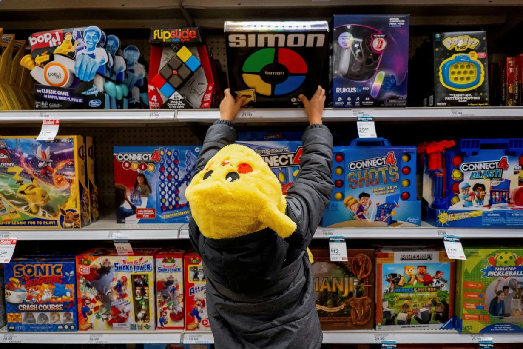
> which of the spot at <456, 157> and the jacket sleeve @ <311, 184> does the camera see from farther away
the spot at <456, 157>
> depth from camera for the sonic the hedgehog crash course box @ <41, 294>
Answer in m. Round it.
about 1.21 m
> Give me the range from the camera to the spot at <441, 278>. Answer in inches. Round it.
about 47 in
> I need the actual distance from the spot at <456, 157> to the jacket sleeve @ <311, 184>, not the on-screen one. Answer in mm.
about 501 mm
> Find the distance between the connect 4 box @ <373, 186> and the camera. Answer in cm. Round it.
about 116 cm
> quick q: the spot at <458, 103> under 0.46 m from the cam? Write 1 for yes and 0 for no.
0
